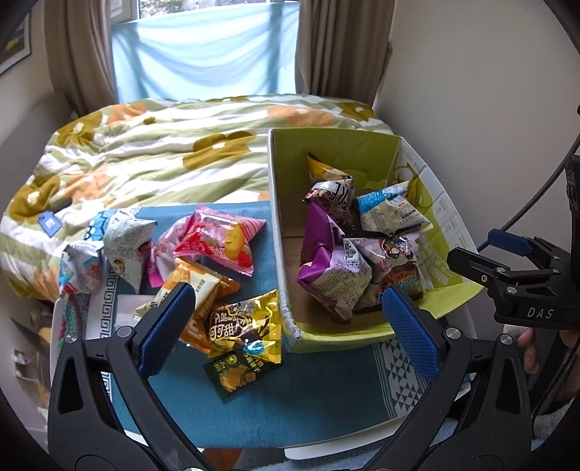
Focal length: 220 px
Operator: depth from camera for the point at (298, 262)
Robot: 320 mm.
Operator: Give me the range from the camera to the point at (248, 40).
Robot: 1009 mm.
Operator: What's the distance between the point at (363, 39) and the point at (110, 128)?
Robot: 1479 mm.
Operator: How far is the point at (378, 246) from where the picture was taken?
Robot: 247 mm.
